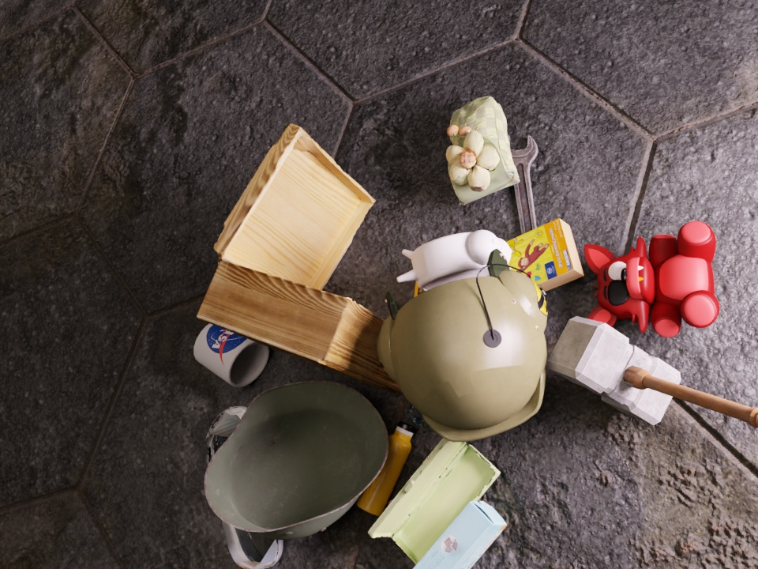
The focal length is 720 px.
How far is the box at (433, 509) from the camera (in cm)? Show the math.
Endpoints: (477, 449), (397, 545)
True size ≈ 18.3 cm
Size in the image = sqrt((477 - 397)^2 + (545 - 449)^2) = 125 px
Distance = focal length * true size / size in the image = 720 * 18.3 / 125 = 105.4 cm
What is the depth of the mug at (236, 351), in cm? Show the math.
Endpoints: (194, 341), (263, 370)
True size ≈ 13.1 cm
Size in the image = sqrt((263 - 194)^2 + (370 - 341)^2) = 75 px
Distance = focal length * true size / size in the image = 720 * 13.1 / 75 = 125.8 cm
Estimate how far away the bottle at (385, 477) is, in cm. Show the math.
Endpoints: (410, 425), (367, 512)
True size ≈ 15.3 cm
Size in the image = sqrt((410 - 367)^2 + (512 - 425)^2) = 97 px
Distance = focal length * true size / size in the image = 720 * 15.3 / 97 = 113.6 cm
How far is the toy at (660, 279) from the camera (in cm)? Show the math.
Endpoints: (583, 247), (716, 247)
True size ≈ 19.5 cm
Size in the image = 716 - 583 = 133 px
Distance = focal length * true size / size in the image = 720 * 19.5 / 133 = 105.6 cm
